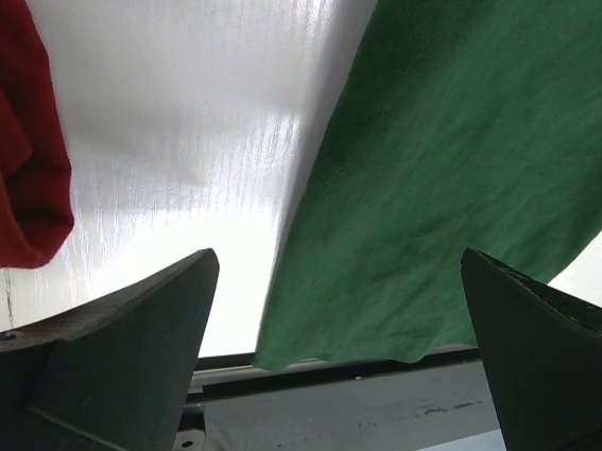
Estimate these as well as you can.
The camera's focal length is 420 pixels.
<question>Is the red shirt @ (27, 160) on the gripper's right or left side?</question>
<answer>left</answer>
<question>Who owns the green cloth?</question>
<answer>Can't tell from the photo.</answer>
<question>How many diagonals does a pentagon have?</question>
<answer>A pentagon has five diagonals.</answer>
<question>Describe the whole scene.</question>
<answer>A dark green cloth lies across the right side of a pale, wood-grained surface, and some red fabric shows at the left edge. Two dark gripper fingers come in from the lower corners. Beyond the surface's dark edge, at the bottom, is a grey area.</answer>
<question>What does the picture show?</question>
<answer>It shows a close view of a green cloth and part of a red cloth on a pale surface, with dark gripper fingers at the lower corners.</answer>
